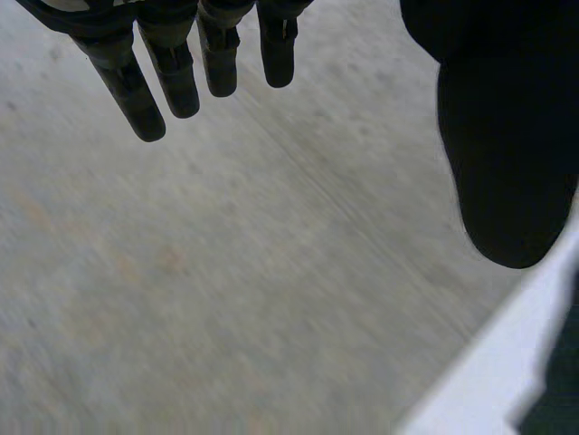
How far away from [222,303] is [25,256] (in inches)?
11.17

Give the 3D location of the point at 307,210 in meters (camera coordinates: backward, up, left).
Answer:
(-0.548, 0.015, -0.026)

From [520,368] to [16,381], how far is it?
64.5cm

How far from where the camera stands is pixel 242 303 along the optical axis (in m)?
0.516

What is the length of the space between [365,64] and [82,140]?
18.48 inches

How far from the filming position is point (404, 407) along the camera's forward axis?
51.3cm

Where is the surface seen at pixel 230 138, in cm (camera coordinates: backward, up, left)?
(-55.6, 12.9, 9.4)

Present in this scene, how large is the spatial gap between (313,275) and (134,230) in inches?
10.69

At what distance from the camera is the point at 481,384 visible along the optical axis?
451 millimetres

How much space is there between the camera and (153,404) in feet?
1.582

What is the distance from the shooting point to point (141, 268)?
510 mm

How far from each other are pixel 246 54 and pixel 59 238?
40.3cm

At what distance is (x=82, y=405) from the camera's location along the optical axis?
47.4 cm

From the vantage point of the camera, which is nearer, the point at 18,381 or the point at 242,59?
the point at 18,381

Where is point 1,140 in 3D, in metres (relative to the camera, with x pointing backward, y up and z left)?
(-0.520, 0.118, 0.427)

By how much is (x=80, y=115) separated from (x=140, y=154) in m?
0.112

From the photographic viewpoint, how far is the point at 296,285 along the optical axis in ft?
1.731

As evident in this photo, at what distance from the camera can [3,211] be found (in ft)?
1.654

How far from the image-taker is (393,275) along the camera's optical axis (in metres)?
0.545

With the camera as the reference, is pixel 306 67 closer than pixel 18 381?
No
